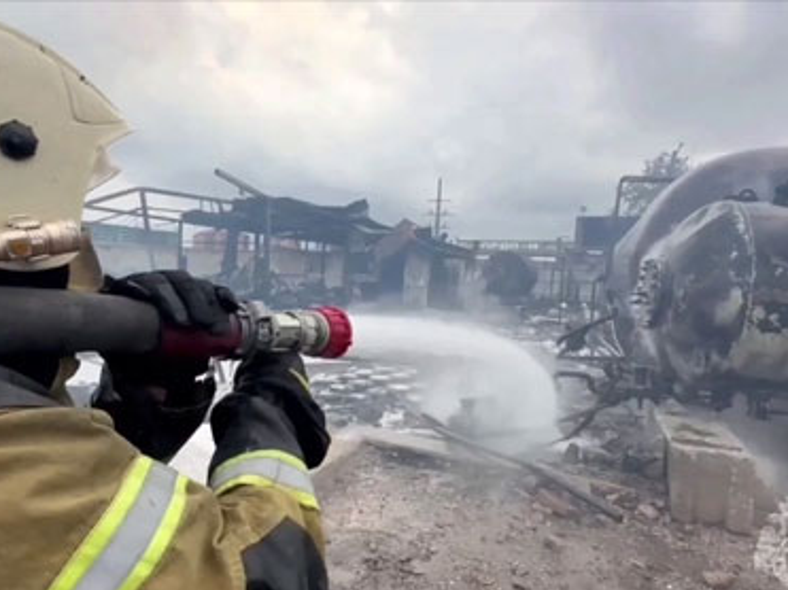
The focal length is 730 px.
Is the spot at pixel (x=37, y=240) at a shallower depth than the hose nozzle? -> yes
The spot at pixel (x=5, y=493) or the black glove at pixel (x=156, y=378), farther from camera? Tell me briefly. -> My answer is the black glove at pixel (x=156, y=378).
What's the z-distance of the spot at pixel (x=156, y=323) from the camera? Tell me briefly. -> The depth is 777 mm.
Estimate how far from the lens the spot at pixel (x=41, y=183) is. Tell me briefly. -> Around 727 mm.
What is the distance between the spot at pixel (x=37, y=240) and the spot at pixel (x=156, y=323), measured point to point? Tell me briefly. -> approx 173 mm
what is distance between the hose nozzle at pixel (x=268, y=334) and the black glove at pixel (x=156, y=378)
Tell me briefly. -> Somewhere around 146 mm.
